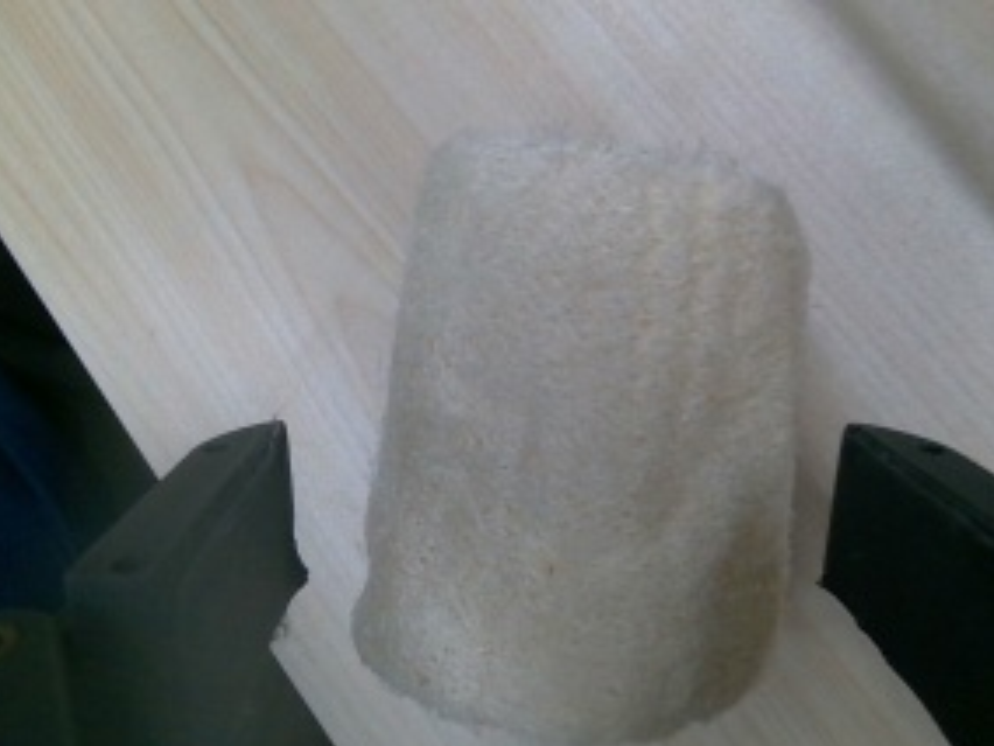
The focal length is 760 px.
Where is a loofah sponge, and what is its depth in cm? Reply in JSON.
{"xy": [589, 436], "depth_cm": 9.6}
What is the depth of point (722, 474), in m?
0.100
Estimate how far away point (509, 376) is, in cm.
9.9
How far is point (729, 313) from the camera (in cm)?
9.7
